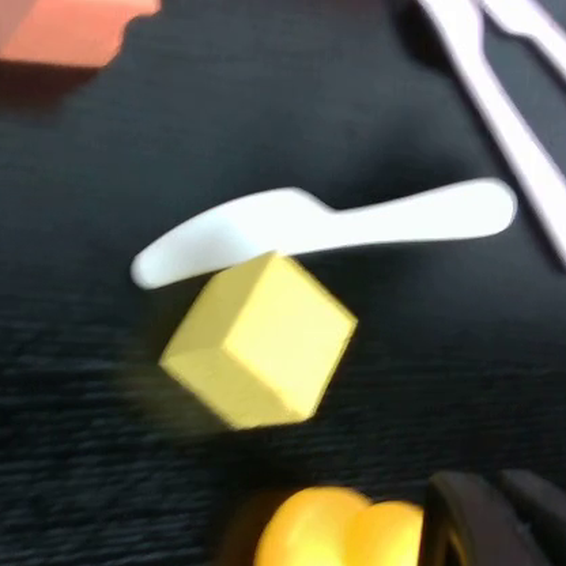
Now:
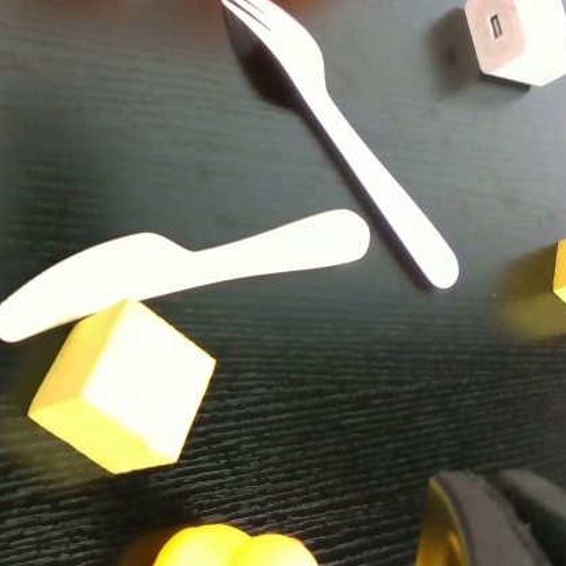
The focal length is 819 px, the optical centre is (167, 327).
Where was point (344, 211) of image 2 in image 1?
[490, 181]
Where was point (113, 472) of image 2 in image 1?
[237, 427]
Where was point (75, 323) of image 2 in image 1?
[214, 273]
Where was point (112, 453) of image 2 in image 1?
[242, 406]
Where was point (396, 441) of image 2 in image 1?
[519, 425]
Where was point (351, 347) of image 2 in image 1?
[483, 325]
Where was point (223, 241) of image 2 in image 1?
[363, 204]
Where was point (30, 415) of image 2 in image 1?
[161, 362]
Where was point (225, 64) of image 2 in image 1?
[380, 20]
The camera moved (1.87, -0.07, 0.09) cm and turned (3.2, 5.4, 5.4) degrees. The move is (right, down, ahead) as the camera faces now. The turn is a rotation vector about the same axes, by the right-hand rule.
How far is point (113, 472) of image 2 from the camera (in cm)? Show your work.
Same point in image 1: (237, 427)
Lens distortion: small
Corrected for the turn = (237, 427) rotated by (-3.2, -5.4, -5.4) degrees = (171, 470)
Shift in x = 171 − 113 = 58 px
Pixels from centre = 171 − 167 = 4 px
Depth = (focal length × move right − pixels from centre × move ahead) / shift = (819 × 1.87 − 4 × 0.09) / 58 = (1531.53 − 0.36) / 58 = 1531.17 / 58 = 26.4 cm
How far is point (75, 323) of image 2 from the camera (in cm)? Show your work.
Same point in image 1: (214, 273)
Lens distortion: small
Corrected for the turn = (214, 273) rotated by (-3.2, -5.4, -5.4) degrees = (134, 318)
Shift in x = 134 − 75 = 59 px
Pixels from centre = 134 − 167 = -33 px
Depth = (focal length × move right − pixels from centre × move ahead) / shift = (819 × 1.87 − (-33) × 0.09) / 59 = (1531.53 − (-2.97)) / 59 = 1534.5 / 59 = 26.0 cm
